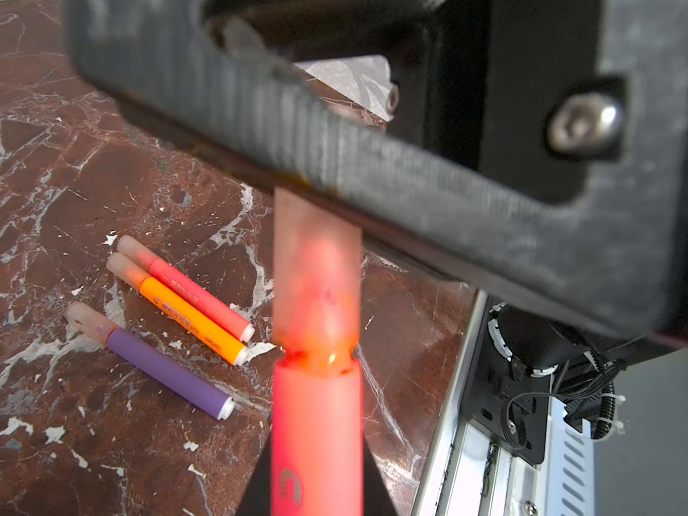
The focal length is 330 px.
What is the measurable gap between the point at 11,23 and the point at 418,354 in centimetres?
61.5

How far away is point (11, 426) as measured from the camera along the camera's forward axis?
0.188m

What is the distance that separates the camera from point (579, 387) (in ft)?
1.078

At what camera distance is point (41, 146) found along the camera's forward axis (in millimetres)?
298

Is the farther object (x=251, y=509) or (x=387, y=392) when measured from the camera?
(x=387, y=392)

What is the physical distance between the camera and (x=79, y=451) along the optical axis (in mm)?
193

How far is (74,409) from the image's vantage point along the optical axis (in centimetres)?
20.2

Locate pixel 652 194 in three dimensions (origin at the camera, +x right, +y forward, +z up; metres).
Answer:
(0.037, 0.043, 0.007)

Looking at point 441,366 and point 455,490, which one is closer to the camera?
point 455,490

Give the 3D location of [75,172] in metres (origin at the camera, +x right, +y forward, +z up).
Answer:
(-0.260, 0.295, 0.078)

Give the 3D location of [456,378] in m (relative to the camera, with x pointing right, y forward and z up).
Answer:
(0.098, 0.305, -0.100)

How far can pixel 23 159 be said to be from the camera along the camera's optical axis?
0.284 metres

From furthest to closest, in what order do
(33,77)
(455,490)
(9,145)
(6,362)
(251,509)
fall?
(33,77) > (9,145) > (455,490) > (6,362) > (251,509)

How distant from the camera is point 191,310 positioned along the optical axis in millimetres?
249

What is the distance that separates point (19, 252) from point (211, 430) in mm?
203

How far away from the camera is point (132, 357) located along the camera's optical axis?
220 millimetres

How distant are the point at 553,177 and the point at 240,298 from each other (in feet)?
0.877

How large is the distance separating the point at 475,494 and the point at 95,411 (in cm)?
27.6

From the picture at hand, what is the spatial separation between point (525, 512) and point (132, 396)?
0.295m

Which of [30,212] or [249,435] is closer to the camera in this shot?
[249,435]

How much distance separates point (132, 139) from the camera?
1.111 ft

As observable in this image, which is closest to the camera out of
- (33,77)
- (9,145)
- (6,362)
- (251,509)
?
(251,509)

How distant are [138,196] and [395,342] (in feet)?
0.910
